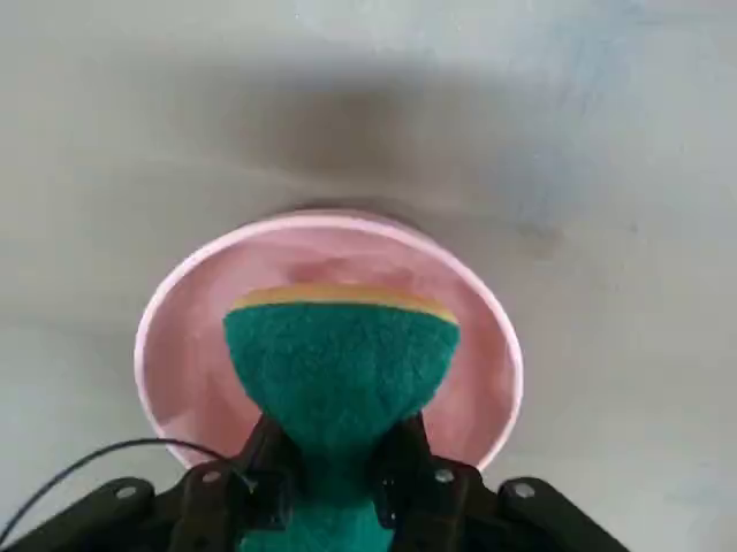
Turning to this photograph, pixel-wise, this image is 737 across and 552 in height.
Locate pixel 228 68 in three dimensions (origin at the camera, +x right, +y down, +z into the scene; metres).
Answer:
(-0.051, -0.076, 0.157)

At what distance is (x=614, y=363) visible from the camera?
0.215m

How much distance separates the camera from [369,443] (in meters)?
0.121

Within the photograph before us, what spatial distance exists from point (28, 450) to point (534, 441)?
0.914 feet

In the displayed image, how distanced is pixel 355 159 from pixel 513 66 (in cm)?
6.5

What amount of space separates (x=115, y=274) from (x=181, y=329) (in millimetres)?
54

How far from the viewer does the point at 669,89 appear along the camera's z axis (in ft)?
0.521

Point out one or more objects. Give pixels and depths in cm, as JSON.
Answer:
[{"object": "sponge", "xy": [340, 368], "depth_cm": 11.9}, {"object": "pink bowl", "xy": [174, 344], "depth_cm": 16.6}]

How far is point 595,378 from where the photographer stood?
219 millimetres

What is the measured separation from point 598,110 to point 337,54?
97 mm

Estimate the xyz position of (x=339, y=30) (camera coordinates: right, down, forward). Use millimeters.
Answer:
(-11, -86, 151)

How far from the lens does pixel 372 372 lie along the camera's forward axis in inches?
4.71

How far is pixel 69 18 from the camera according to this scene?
150 mm

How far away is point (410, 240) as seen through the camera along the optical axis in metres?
0.129

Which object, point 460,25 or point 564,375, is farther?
point 564,375

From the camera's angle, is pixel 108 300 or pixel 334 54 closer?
pixel 334 54

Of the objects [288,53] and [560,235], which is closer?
[288,53]

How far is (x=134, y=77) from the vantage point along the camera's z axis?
0.520 ft
